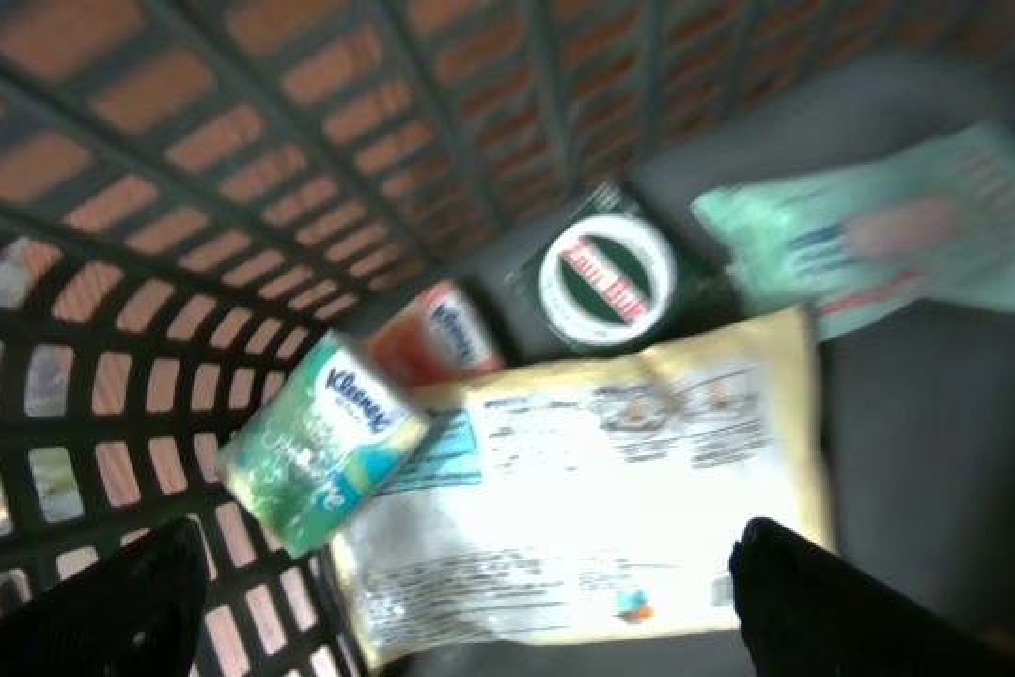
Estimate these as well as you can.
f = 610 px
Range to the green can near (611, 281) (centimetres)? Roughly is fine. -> 26 cm
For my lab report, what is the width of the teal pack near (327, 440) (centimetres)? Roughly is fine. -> 7 cm
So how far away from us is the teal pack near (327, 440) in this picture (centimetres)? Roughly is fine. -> 23 cm
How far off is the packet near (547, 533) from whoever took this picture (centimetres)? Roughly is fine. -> 25 cm
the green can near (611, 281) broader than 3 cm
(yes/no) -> yes
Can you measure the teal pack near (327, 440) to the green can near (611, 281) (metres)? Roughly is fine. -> 0.14 m
